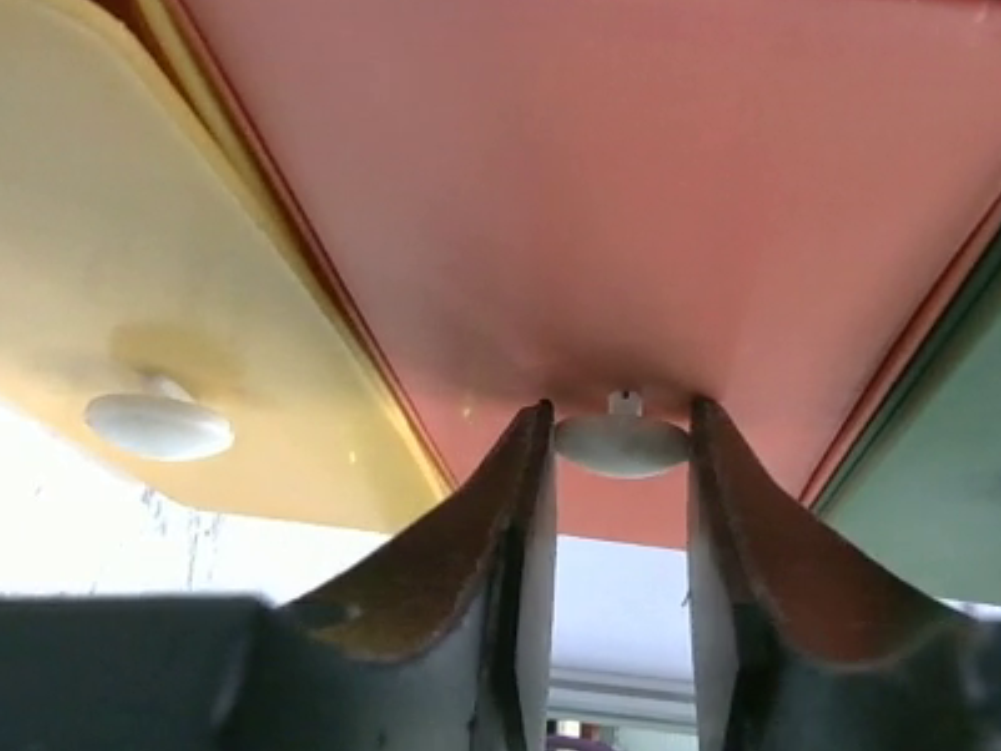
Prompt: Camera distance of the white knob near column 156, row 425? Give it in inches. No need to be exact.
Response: 5 inches

